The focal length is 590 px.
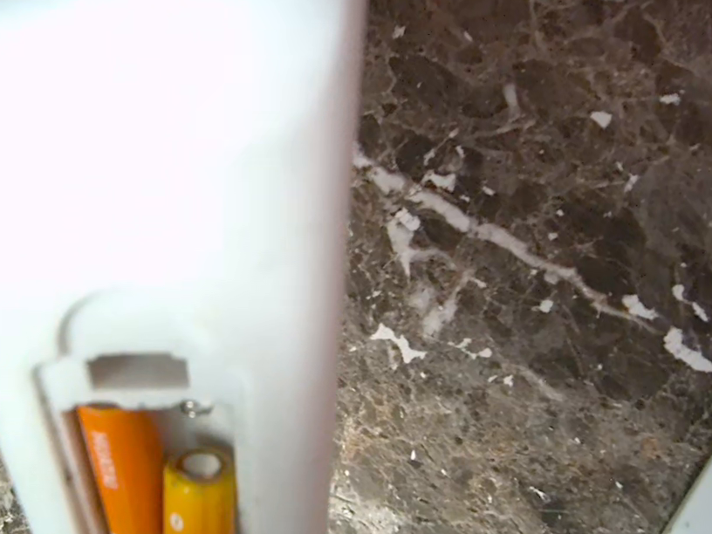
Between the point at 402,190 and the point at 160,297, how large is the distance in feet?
0.562

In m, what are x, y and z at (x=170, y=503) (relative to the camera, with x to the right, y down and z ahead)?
(-0.024, 0.030, 0.073)

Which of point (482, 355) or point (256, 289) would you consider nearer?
point (256, 289)

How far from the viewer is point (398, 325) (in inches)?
8.95

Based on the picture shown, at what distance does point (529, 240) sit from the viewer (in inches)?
9.03

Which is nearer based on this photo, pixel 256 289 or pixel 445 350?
pixel 256 289

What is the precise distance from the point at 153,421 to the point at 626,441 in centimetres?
20.4

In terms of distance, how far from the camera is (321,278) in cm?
6.4

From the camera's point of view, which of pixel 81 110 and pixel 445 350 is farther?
pixel 445 350

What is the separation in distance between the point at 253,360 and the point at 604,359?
19.3 centimetres

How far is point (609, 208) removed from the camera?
0.231m

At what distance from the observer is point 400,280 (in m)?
0.227

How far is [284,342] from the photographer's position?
0.214ft

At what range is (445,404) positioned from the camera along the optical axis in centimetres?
23.0

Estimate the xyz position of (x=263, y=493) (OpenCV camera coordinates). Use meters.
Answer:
(-0.012, 0.028, 0.076)

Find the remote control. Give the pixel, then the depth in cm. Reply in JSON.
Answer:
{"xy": [129, 139], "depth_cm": 5.2}

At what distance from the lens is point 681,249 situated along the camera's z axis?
0.233m

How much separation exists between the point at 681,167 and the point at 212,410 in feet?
0.670
